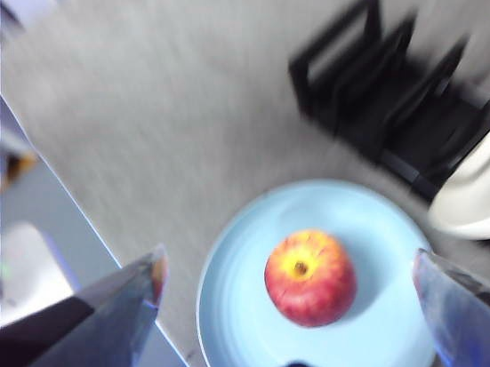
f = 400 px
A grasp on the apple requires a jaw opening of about 6.5 cm.
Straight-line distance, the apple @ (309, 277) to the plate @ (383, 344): 9.3 cm.
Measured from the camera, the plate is 32.3 cm away.
